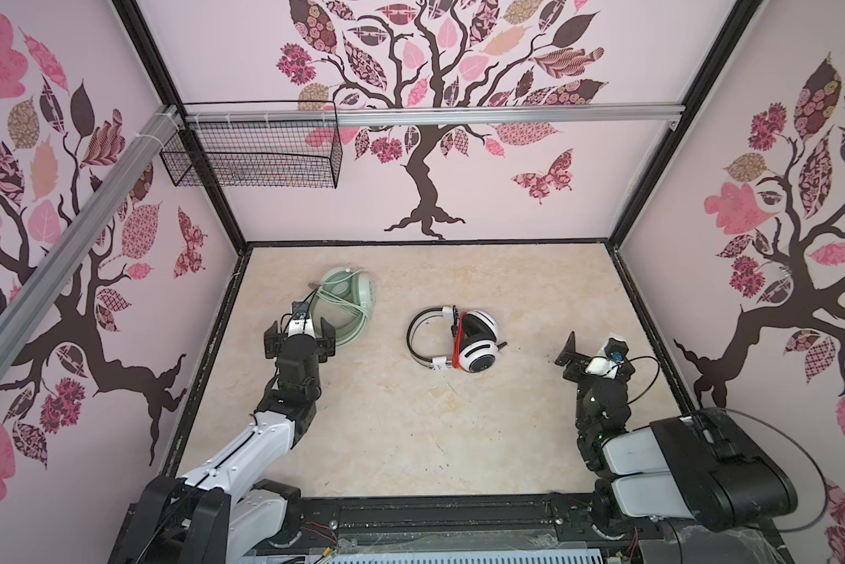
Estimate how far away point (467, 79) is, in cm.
89.5
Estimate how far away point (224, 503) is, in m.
0.426
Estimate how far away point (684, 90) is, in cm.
92.3
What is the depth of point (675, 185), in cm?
106.2
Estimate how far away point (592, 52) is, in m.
0.853
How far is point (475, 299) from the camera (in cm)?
110.3
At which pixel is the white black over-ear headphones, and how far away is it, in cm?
(477, 344), 89.9 cm
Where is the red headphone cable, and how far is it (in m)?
(459, 327), 0.952 m
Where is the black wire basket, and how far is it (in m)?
(295, 144), 0.959 m
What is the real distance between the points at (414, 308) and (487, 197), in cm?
40.4
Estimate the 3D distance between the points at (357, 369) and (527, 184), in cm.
70.3
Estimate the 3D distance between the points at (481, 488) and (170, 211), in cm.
88.7
